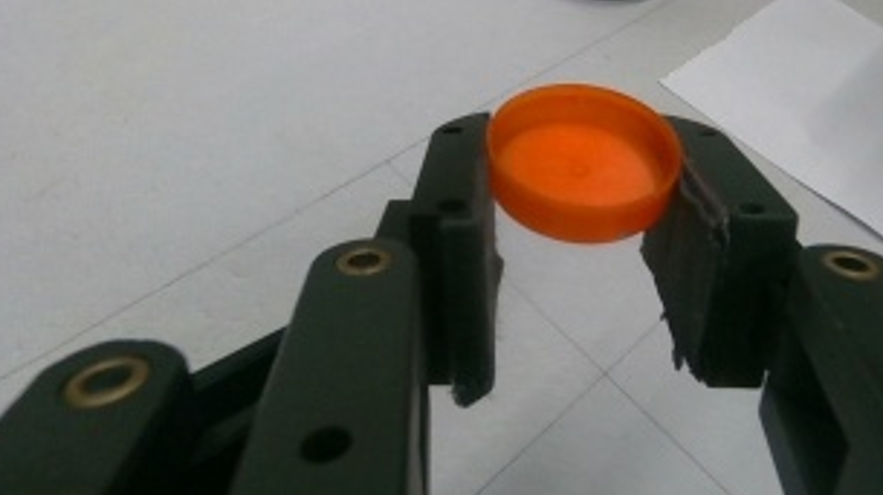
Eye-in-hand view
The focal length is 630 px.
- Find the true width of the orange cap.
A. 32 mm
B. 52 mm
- A. 32 mm
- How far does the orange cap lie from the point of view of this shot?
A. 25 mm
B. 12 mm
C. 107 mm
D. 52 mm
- C. 107 mm
